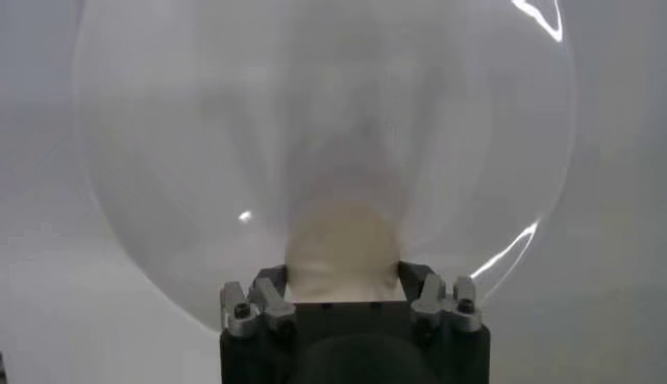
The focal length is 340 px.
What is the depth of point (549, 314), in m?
0.28
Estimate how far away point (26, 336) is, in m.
0.23
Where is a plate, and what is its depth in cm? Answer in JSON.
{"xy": [189, 158], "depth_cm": 22.2}
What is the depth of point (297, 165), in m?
0.24
